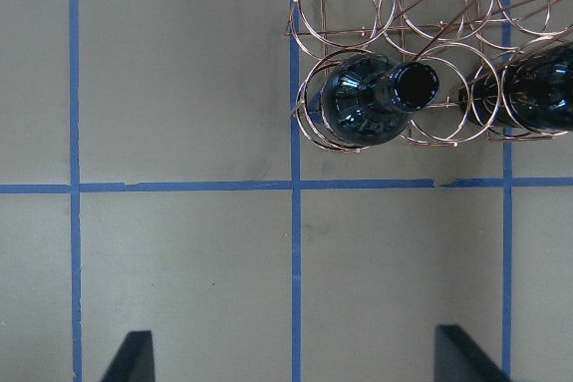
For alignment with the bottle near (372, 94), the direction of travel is right.
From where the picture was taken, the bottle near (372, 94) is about 12.2 inches away.
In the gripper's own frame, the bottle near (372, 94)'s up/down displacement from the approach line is 3.7 inches up.
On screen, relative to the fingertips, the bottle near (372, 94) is higher.
